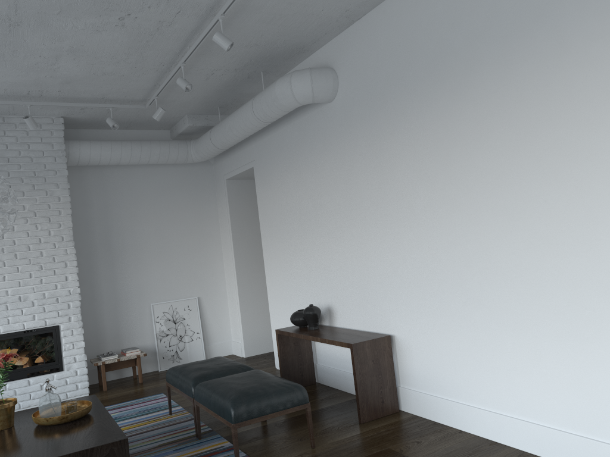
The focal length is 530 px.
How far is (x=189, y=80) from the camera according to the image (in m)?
5.37

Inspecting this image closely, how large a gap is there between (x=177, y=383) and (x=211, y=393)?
2.78 ft

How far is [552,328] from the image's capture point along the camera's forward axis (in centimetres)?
304

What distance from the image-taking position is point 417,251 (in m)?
3.98

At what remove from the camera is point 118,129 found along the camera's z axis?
6984mm

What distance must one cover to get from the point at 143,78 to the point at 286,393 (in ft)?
11.0

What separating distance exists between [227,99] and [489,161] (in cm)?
369

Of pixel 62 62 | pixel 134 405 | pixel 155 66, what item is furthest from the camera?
pixel 134 405

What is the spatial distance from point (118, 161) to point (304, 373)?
11.4 ft

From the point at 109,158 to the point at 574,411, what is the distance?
558 cm

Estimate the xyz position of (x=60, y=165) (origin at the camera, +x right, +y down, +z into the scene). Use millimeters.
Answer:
(-2804, -721, 6059)

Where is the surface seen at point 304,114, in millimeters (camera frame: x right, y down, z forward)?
(-9, -1137, 5266)

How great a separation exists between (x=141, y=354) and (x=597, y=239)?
5248 mm

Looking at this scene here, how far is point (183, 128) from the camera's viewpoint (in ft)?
22.3

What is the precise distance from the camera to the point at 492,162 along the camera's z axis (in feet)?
10.9

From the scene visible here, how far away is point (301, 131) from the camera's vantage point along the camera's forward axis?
210 inches

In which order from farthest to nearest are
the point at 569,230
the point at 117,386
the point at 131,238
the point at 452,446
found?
the point at 131,238
the point at 117,386
the point at 452,446
the point at 569,230

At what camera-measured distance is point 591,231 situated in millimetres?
2791

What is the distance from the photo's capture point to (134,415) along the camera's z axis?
4.96 meters

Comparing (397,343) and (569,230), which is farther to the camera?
(397,343)

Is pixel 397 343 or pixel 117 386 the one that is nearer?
pixel 397 343

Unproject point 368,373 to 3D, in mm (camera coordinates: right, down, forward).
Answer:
(497, 1141, 4137)

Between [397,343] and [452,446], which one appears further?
[397,343]
